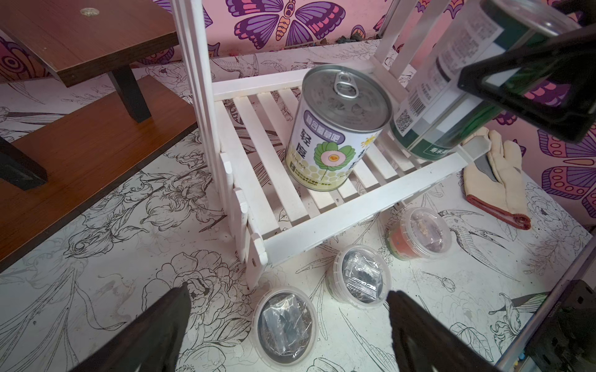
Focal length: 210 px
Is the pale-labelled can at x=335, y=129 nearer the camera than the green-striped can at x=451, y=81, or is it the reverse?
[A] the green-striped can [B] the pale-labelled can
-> B
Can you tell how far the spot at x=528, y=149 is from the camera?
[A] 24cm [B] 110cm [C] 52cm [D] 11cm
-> C
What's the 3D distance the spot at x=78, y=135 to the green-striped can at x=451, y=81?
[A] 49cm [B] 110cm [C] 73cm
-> A
